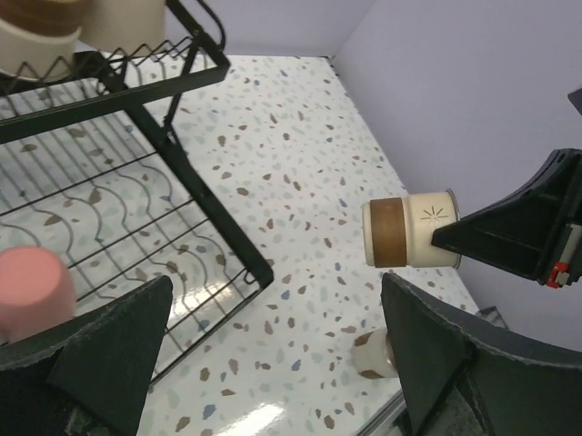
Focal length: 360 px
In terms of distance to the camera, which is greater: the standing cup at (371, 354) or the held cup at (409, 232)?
The standing cup is the more distant one.

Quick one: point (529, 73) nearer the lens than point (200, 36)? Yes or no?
no

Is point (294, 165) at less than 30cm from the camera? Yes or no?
no

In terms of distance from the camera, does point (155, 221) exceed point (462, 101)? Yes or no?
no

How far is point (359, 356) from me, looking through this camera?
Looks like 54.2cm.

